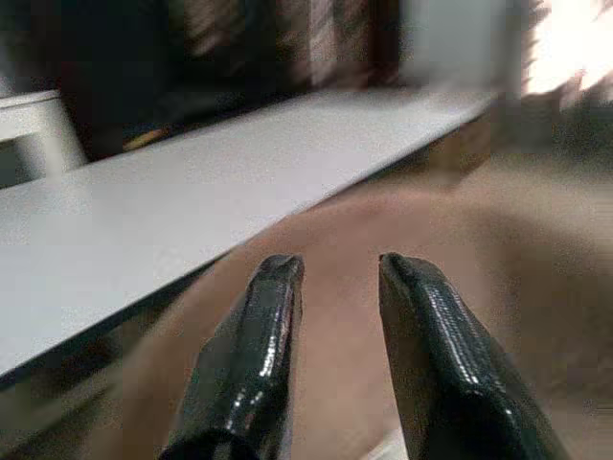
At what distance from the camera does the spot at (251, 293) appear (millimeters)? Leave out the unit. 75
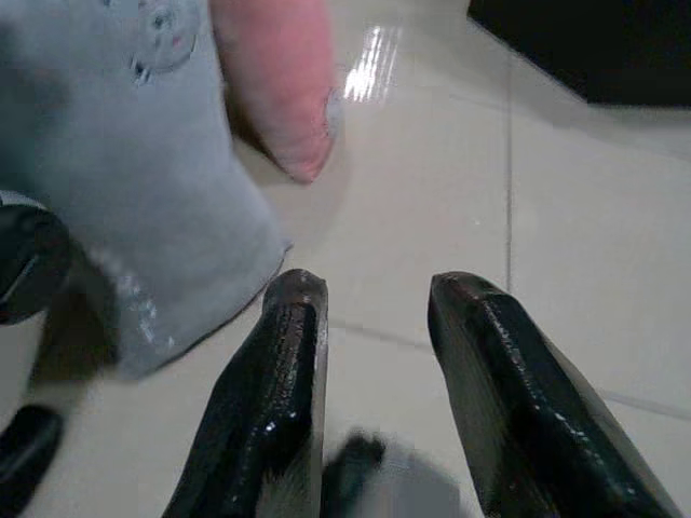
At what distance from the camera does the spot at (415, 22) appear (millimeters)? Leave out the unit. 989
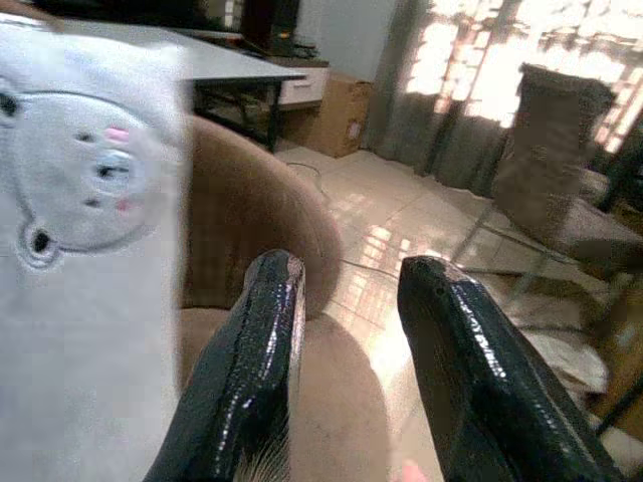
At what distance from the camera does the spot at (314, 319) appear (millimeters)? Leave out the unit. 786
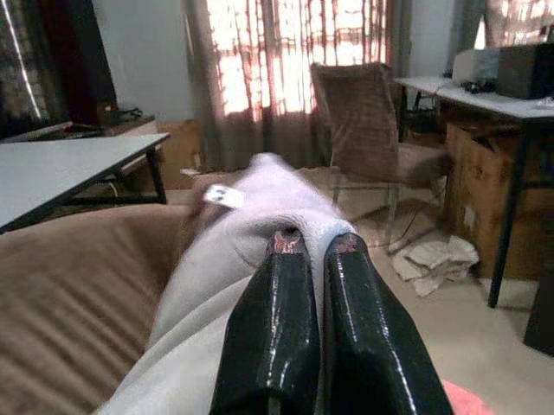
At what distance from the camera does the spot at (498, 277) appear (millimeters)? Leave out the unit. 1209
